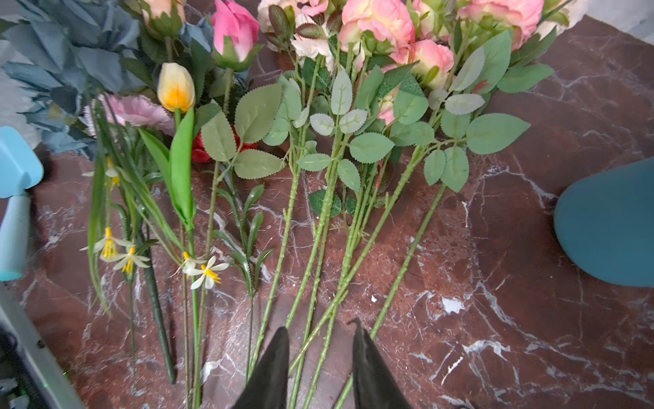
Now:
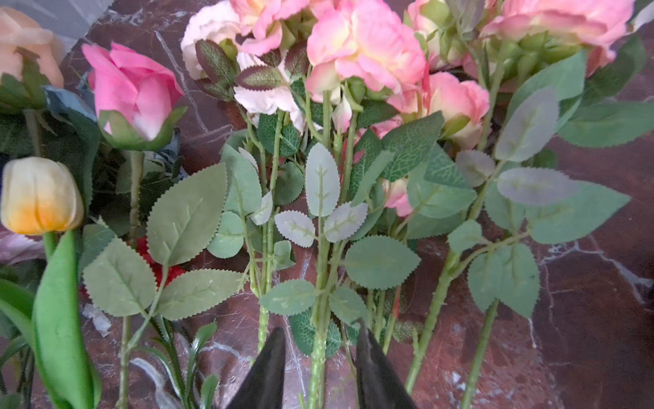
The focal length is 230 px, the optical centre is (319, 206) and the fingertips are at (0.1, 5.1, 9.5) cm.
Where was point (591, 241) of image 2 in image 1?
[518, 167]
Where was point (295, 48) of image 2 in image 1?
[334, 14]
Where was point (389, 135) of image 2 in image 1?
[386, 73]
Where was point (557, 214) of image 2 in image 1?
[487, 134]
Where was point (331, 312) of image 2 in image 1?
[338, 176]
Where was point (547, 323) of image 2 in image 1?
[477, 214]
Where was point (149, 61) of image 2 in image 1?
[247, 12]
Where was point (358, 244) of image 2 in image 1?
[359, 137]
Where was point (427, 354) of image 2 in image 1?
[395, 223]
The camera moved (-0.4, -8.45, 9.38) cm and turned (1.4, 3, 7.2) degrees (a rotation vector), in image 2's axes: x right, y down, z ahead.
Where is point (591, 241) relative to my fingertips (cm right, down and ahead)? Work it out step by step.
Match in image 1: (518, 167)
Lens distortion: small
Corrected for the turn = (518, 167) rotated by (-1.4, -3, -7.2) degrees = (491, 152)
Shift in x = 491 - 591 = -100 px
Pixels from centre = 491 - 319 = 172 px
Depth = (focal length × move right - pixels from centre × move ahead) / shift = (230 × (-0.4) - 172 × 9.38) / (-100) = (-92 - 1613.36) / (-100) = -1705.36 / (-100) = 17.1 cm
Right of the camera ≈ 20.3 cm
Down from the camera ≈ 2.4 cm
Offset = (right, down, depth) - fingertips = (20.3, 2.4, 17.1) - (0.1, 5.1, 9.5) = (20.2, -2.7, 7.6) cm
If I closed now, would that point be between the fingertips? no
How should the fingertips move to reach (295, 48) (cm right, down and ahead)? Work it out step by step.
Match in image 1: (334, 14)
Lens distortion: small, but non-square pixels can throw off triangulation
Depth by eye ≈ 15.6 cm
Right of the camera ≈ -1.6 cm
Down from the camera ≈ -10.0 cm
Offset = (right, down, depth) - fingertips = (-1.6, -10.0, 15.6) - (0.1, 5.1, 9.5) = (-1.7, -15.1, 6.1) cm
If I closed now, would that point be between the fingertips? no
